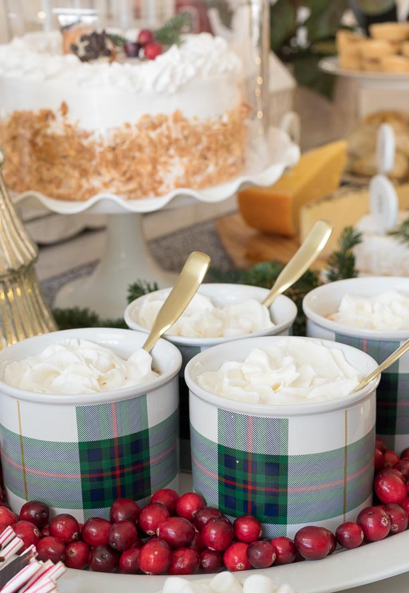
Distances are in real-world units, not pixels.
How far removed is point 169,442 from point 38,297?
0.29 m

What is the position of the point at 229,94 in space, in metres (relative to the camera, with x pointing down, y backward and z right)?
(-0.21, -1.03, 0.03)

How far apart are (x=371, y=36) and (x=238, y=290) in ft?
3.72

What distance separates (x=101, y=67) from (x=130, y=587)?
23.9 inches

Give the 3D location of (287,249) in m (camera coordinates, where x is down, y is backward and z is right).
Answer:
(-0.06, -1.25, 0.11)

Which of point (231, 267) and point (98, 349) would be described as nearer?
point (98, 349)

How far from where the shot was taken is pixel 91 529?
55 centimetres

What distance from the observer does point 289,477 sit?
0.54m

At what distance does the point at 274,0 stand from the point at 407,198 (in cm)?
53

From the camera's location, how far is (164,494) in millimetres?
574

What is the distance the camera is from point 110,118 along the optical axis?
0.97 m

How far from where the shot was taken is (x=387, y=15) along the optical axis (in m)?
2.47

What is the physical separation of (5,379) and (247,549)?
18 centimetres

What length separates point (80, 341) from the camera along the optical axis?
64 centimetres

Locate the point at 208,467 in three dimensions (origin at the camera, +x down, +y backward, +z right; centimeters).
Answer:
(10, -57, 0)

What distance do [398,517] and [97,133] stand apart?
1.80 ft

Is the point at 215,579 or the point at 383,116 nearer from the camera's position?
the point at 215,579

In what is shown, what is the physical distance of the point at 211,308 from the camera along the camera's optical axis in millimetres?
709

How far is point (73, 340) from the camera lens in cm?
64

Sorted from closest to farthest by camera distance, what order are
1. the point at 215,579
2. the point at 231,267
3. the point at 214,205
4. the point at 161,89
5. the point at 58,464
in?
1. the point at 215,579
2. the point at 58,464
3. the point at 161,89
4. the point at 231,267
5. the point at 214,205

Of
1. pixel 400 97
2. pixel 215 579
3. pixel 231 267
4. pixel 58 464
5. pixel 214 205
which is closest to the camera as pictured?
pixel 215 579

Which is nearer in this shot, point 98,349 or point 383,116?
point 98,349

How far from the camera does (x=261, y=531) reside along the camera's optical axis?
0.55 m
